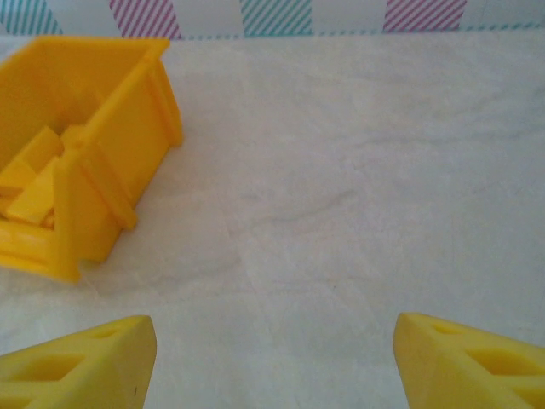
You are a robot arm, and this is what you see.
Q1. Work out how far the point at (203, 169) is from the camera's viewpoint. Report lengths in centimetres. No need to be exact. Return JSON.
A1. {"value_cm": 27}

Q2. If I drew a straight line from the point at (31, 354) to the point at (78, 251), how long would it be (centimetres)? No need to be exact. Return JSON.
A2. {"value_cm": 14}

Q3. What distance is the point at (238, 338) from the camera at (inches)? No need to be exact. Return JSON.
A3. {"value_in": 7}

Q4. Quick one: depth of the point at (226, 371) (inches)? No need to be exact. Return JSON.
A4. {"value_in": 7}

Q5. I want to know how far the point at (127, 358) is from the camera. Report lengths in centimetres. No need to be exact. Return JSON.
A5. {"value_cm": 8}

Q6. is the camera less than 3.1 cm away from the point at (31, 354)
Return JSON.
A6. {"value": false}

